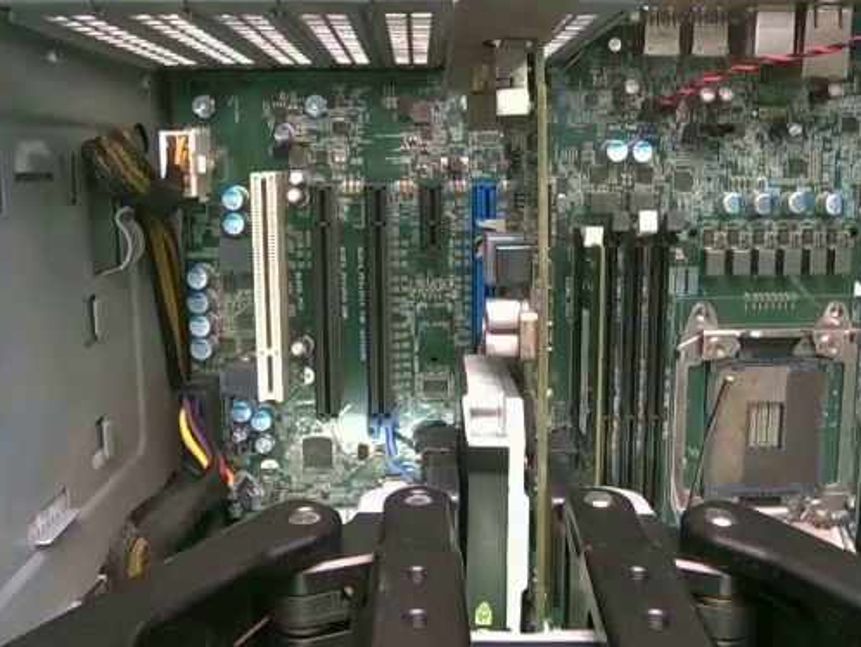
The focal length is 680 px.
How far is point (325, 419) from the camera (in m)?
0.268
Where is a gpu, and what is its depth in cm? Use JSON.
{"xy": [497, 424], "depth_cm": 13.0}
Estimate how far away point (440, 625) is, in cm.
7.3
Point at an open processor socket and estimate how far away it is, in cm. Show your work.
Location: (763, 416)
Opposite edges: (673, 405), (855, 412)
Apparent size = √((855 - 673)² + (412 - 405)²) = 182 px
Physical size ≈ 7.7 cm
Distance from the camera = focal length × physical size / apparent size = 680 × 7.7 / 182 = 28.8 cm
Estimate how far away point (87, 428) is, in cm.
20.0
